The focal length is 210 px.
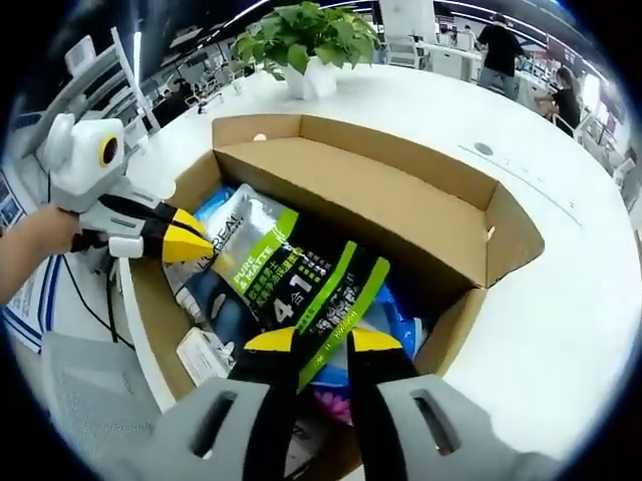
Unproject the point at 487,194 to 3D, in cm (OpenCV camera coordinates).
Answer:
(17.6, -4.5, 17.1)

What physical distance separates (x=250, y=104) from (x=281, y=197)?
0.65 m

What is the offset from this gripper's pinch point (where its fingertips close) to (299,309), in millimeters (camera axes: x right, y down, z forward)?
(-25, -9, 1)

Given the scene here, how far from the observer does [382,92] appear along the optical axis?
1.502 ft

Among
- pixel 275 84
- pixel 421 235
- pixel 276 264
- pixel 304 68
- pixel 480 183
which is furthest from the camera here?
pixel 275 84

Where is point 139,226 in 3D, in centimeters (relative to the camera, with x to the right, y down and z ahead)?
(-14.6, -0.8, 12.4)

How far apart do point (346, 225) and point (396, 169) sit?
0.474ft

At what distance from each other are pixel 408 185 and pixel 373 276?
116 mm

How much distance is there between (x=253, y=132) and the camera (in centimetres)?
25.6

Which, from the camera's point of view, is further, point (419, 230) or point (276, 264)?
point (276, 264)

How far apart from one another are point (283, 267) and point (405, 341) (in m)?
0.09

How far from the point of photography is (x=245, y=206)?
0.591 feet

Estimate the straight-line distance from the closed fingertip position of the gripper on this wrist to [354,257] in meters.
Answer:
0.04

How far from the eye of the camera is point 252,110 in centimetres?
55.3

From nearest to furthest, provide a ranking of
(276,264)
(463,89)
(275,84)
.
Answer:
(276,264) → (463,89) → (275,84)

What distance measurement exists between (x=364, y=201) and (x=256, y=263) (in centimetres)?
8.9

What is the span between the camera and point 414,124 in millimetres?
331

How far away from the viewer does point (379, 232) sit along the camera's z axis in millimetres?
113

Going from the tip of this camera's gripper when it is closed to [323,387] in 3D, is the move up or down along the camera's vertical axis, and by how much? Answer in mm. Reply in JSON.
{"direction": "down", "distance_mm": 40}

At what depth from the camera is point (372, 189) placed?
157mm

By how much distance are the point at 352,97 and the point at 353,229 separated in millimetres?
488

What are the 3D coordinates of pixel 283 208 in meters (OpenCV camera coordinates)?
(-0.030, -0.022, 0.166)

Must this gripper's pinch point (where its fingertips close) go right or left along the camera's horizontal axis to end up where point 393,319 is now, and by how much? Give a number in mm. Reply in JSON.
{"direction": "right", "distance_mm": 32}

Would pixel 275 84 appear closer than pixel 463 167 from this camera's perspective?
No

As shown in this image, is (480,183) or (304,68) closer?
(480,183)

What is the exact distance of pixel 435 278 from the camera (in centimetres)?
10.0

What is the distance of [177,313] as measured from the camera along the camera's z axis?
0.529 ft
